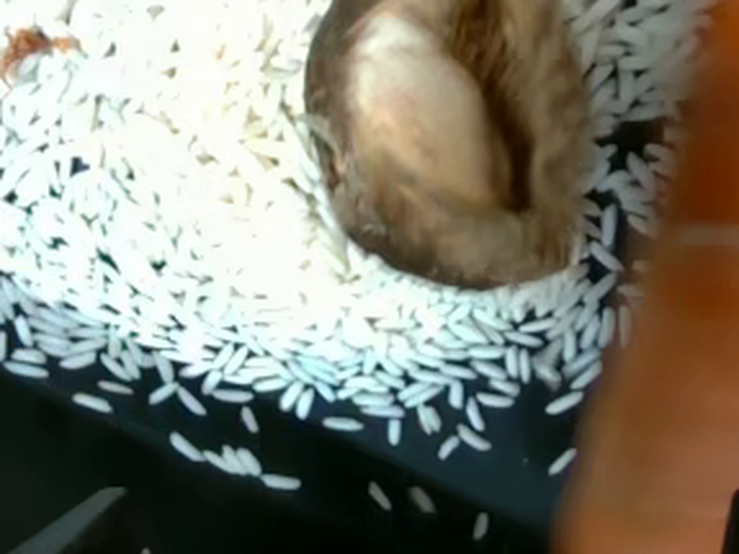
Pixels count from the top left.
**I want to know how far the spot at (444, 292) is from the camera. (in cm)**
approx. 13 cm

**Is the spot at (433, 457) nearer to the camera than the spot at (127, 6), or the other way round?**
the spot at (127, 6)

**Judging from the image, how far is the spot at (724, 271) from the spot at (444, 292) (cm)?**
approx. 4 cm

